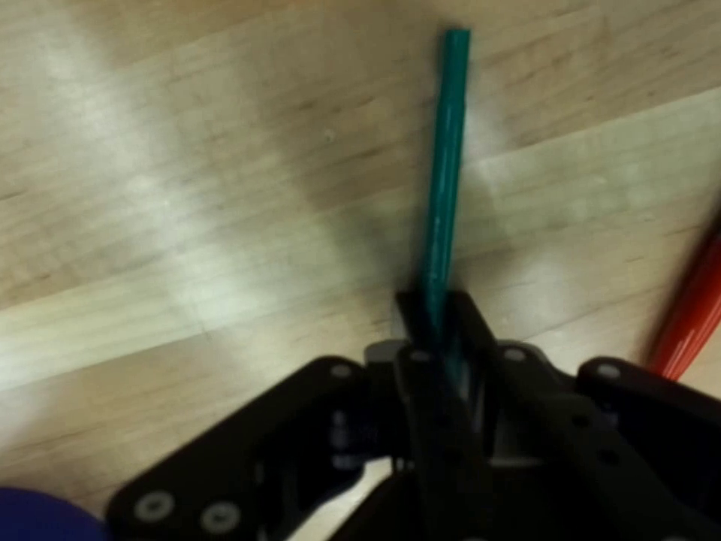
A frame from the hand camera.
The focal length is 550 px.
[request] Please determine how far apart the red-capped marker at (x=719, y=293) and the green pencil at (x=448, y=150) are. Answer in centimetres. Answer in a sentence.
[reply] The distance from the red-capped marker at (x=719, y=293) to the green pencil at (x=448, y=150) is 8 cm.
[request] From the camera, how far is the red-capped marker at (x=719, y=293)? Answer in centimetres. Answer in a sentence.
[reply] The depth of the red-capped marker at (x=719, y=293) is 15 cm.
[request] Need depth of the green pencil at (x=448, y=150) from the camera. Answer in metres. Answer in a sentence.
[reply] From the lens, the green pencil at (x=448, y=150) is about 0.15 m away.
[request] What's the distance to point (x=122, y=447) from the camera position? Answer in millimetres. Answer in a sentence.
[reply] The range from the camera to point (x=122, y=447) is 189 mm.
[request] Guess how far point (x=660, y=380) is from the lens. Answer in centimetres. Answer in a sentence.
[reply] From the viewpoint of this photo, point (x=660, y=380) is 12 cm away.
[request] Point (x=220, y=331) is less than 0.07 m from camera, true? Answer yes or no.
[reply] No
